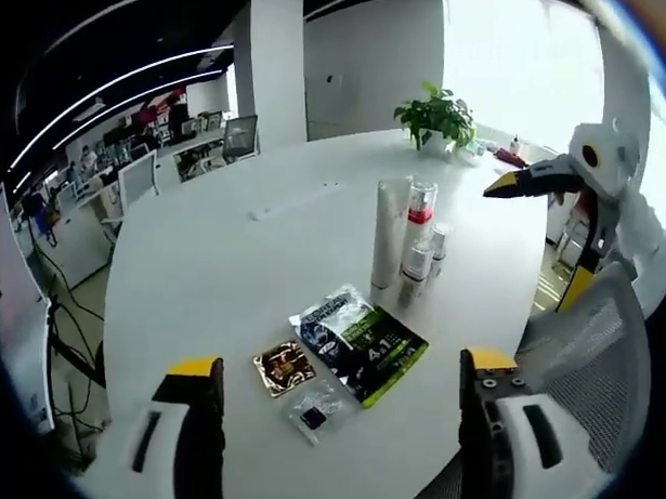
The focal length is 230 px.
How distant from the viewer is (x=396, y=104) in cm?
233.5

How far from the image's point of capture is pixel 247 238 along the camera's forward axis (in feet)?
1.56

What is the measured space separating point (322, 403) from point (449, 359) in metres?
0.17

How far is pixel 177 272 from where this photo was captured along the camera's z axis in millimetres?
398

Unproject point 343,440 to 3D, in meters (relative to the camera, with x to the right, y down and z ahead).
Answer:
(0.009, 0.206, 0.183)

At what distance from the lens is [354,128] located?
2983 mm

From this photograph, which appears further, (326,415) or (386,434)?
(326,415)

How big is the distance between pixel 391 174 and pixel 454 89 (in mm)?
2100

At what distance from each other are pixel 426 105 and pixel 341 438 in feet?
3.75

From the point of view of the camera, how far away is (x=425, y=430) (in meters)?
0.18

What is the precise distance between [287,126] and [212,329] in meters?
3.03

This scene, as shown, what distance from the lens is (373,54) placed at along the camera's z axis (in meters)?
2.13

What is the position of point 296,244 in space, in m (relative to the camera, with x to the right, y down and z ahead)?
(-0.073, -0.011, 0.453)

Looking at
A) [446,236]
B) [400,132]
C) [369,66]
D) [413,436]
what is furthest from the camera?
[369,66]

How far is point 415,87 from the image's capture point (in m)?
2.04

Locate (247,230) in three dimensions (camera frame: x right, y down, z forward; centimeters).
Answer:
(-19.7, -4.5, 50.1)

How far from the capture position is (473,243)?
0.43 metres

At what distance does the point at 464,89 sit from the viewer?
65.78 inches

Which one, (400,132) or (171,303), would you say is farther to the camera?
(400,132)

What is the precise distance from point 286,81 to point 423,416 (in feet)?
10.73

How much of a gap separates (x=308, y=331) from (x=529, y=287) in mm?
416

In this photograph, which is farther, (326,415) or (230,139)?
(230,139)

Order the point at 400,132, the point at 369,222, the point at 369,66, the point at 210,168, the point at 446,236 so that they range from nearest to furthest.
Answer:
1. the point at 446,236
2. the point at 369,222
3. the point at 400,132
4. the point at 210,168
5. the point at 369,66
